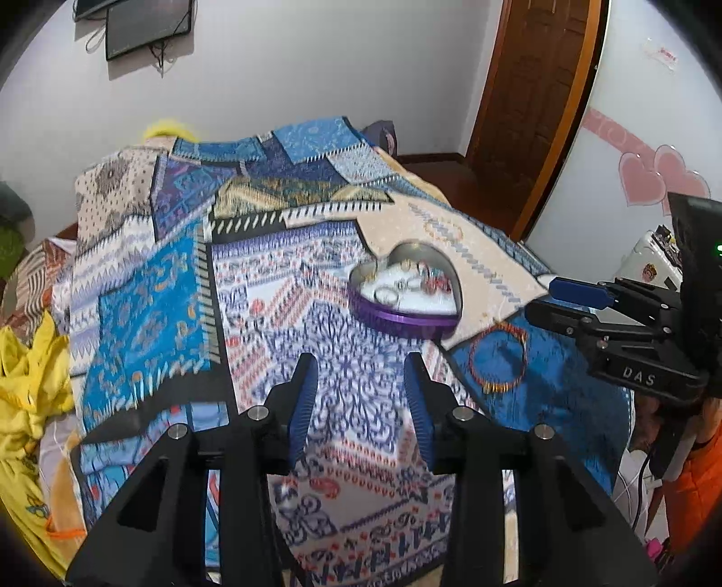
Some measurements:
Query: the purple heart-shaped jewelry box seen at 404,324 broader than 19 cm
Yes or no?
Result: no
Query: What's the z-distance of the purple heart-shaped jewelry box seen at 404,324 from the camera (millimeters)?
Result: 217 mm
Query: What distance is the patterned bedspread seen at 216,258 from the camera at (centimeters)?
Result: 25 cm
